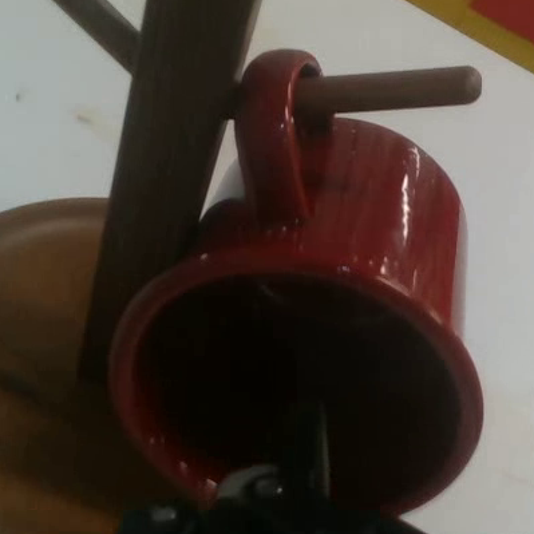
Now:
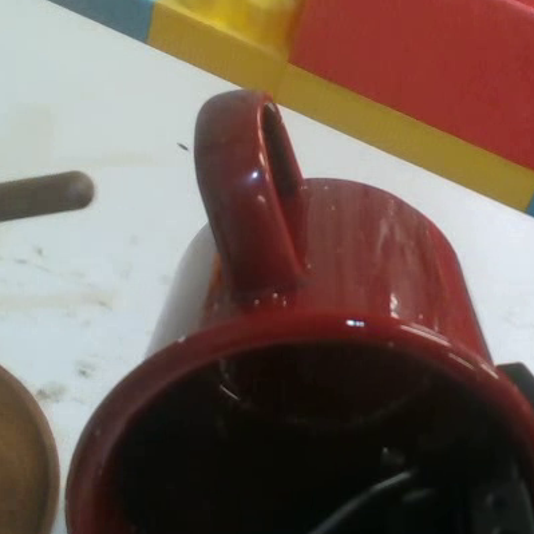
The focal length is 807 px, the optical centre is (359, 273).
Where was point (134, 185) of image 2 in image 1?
hidden
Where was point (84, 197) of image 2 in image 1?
[474, 92]
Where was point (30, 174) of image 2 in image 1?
hidden
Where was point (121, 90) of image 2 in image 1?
[338, 18]
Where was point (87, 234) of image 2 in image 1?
hidden
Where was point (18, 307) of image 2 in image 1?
hidden
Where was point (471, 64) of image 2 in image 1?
out of view
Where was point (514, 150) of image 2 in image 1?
out of view
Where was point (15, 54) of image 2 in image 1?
out of view
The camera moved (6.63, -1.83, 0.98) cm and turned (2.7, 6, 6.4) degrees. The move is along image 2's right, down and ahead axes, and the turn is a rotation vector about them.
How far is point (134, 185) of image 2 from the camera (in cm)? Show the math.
In image 1: hidden, so can't triangulate
Depth by eye ≈ 46.3 cm
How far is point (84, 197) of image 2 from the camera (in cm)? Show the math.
In image 1: (474, 92)
Lens distortion: small
Corrected for the turn = (474, 92) rotated by (-2.7, -6, -6.4) degrees = (370, 126)
Parallax in x = 370 − 84 = 286 px
Pixels from centre = 370 − 359 = 11 px
Depth = (focal length × move right − pixels from centre × move ahead) / parallax = (807 × 6.63 − 11 × 0.98) / 286 = (5350.41 − 10.78) / 286 = 5339.63 / 286 = 18.7 cm
